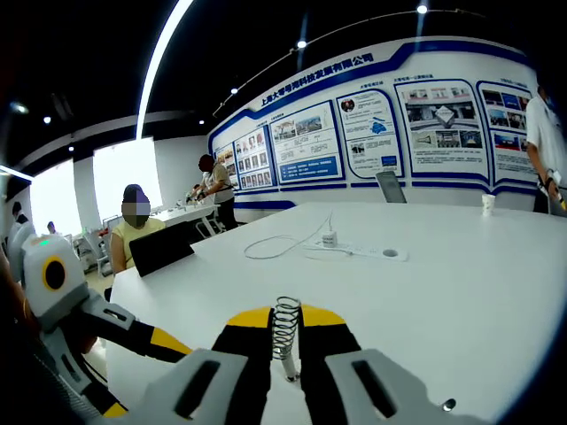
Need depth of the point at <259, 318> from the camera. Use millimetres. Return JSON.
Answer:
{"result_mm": 84}
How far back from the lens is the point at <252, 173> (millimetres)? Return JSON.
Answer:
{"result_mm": 3467}
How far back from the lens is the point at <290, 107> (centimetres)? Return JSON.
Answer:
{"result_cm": 242.0}
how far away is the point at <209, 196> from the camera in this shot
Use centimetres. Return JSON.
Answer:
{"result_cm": 241.3}
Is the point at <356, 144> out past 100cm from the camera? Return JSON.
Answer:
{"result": true}
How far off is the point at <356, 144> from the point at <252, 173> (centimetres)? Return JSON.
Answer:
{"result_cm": 210.9}
